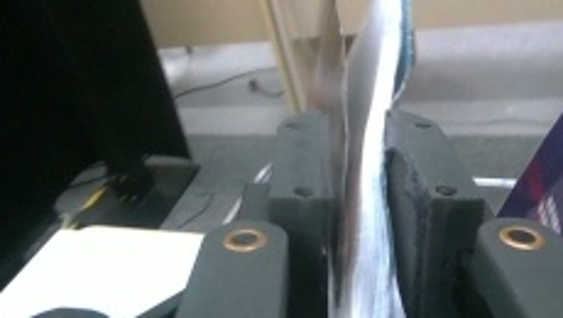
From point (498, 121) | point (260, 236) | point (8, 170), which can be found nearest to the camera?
point (260, 236)

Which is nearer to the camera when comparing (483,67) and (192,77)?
(483,67)

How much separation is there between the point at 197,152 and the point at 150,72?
18.74 inches

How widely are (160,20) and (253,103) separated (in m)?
0.466

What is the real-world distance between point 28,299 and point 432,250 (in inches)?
19.38

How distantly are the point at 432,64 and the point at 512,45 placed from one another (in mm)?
317

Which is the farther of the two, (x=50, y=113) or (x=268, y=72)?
(x=268, y=72)

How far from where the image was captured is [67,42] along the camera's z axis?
1.377m

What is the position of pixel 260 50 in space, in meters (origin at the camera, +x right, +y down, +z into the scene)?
(-0.093, -0.500, 2.412)

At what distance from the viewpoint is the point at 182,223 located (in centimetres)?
154.1

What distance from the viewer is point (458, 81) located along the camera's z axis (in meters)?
1.825

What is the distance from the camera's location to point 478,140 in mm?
1544

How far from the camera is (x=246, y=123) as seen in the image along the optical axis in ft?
6.297

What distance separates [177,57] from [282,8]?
3.637 ft

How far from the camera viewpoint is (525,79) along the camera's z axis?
1749mm

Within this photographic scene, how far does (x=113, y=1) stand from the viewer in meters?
1.295

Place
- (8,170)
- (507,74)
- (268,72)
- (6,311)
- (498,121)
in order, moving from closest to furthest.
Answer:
(6,311)
(8,170)
(498,121)
(507,74)
(268,72)

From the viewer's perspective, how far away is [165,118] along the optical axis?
149.7 cm

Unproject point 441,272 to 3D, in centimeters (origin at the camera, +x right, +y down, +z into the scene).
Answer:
(2.4, 1.7, 7.8)

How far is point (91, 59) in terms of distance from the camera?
1421 mm

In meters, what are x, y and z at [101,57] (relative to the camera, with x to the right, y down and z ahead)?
(-0.473, -0.270, 1.410)

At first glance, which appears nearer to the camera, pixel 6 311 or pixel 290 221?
pixel 290 221

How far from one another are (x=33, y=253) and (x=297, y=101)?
0.906 metres
